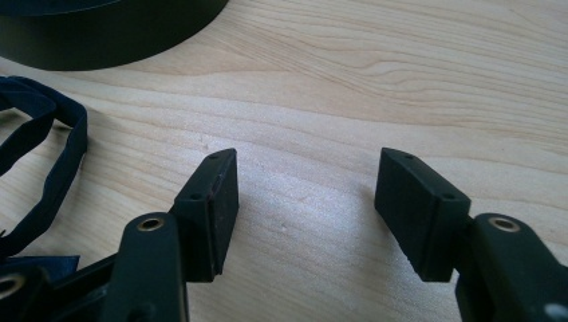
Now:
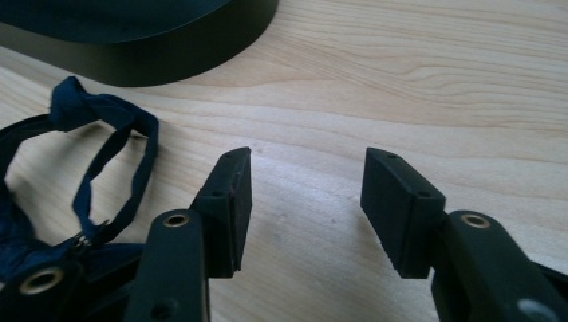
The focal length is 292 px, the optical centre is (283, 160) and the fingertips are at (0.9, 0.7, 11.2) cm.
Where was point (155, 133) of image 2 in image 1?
[83, 124]
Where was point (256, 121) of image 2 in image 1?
[203, 114]
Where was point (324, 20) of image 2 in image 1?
[282, 8]
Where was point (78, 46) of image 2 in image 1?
out of view
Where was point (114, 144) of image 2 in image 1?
[31, 135]
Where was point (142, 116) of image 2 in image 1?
[67, 104]
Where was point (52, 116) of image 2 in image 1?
out of view
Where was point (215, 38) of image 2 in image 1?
[158, 19]
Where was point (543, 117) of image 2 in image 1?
[494, 117]
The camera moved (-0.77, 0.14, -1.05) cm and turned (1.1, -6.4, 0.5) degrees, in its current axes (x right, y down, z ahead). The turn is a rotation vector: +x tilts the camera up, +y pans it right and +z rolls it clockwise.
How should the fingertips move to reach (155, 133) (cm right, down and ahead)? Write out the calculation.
Same point in image 1: (83, 124)
Lens distortion: small
Corrected for the turn = (83, 124) rotated by (-1.1, 6.4, -0.5) degrees = (128, 133)
Shift in x = 128 - 155 = -27 px
Pixels from centre = 128 - 283 = -155 px
Depth = (focal length × move right - pixels from centre × move ahead) / shift = (292 × (-0.77) - (-155) × (-1.05)) / (-27) = (-224.84 - 162.75) / (-27) = -387.59 / (-27) = 14.4 cm
Right of the camera = (x - centre x) × depth / focal length = (155 - 283) × 14.4 / 292 = -6.3 cm
Down from the camera = (y - centre y) × depth / focal length = (133 - 160) × 14.4 / 292 = -1.3 cm
Offset = (right, down, depth) - fingertips = (-6.3, -1.3, 14.4) - (0.9, 0.7, 11.2) = (-7.2, -2.0, 3.2) cm
Would the fingertips close on that exact spot? no
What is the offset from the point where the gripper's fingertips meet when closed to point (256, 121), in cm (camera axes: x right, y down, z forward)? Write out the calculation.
Same point in image 1: (203, 114)
Lens distortion: small
Corrected for the turn = (203, 114) rotated by (-1.1, 6.4, -0.5) degrees = (237, 121)
Shift in x = 237 - 256 = -19 px
Pixels from centre = 237 - 283 = -46 px
Depth = (focal length × move right - pixels from centre × move ahead) / shift = (292 × (-0.77) - (-46) × (-1.05)) / (-19) = (-224.84 - 48.3) / (-19) = -273.14 / (-19) = 14.4 cm
Right of the camera = (x - centre x) × depth / focal length = (256 - 283) × 14.4 / 292 = -1.3 cm
Down from the camera = (y - centre y) × depth / focal length = (121 - 160) × 14.4 / 292 = -1.9 cm
Offset = (right, down, depth) - fingertips = (-1.3, -1.9, 14.4) - (0.9, 0.7, 11.2) = (-2.2, -2.6, 3.2) cm
Would the fingertips close on that exact spot? no
